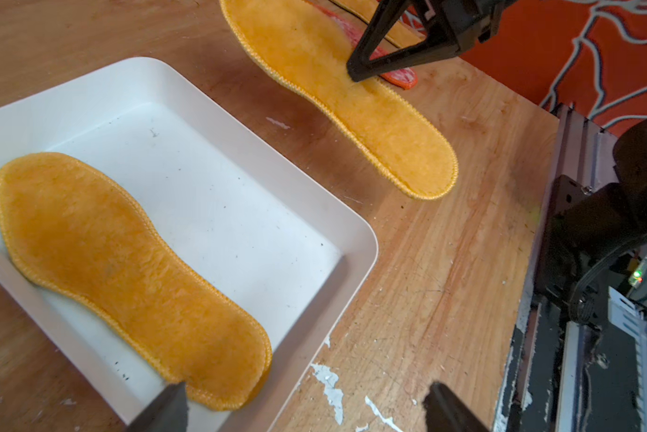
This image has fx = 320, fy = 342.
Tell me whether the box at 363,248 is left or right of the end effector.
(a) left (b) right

b

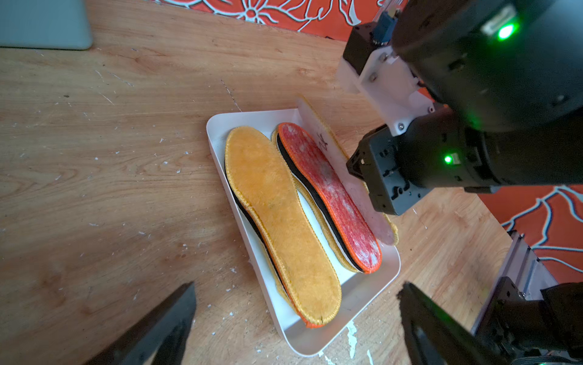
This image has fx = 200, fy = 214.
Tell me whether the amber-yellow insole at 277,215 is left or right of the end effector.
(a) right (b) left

b

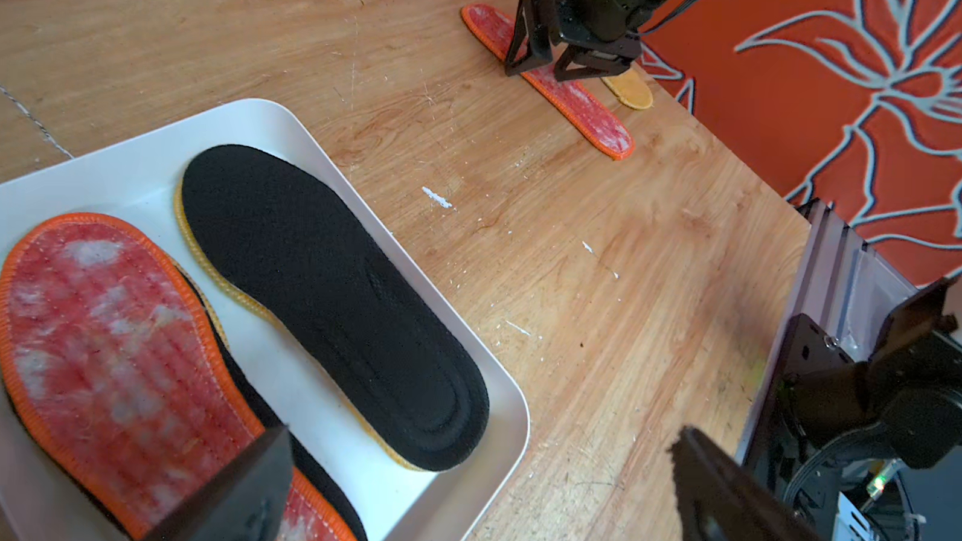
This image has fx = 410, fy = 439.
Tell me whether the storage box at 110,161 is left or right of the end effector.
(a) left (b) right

a

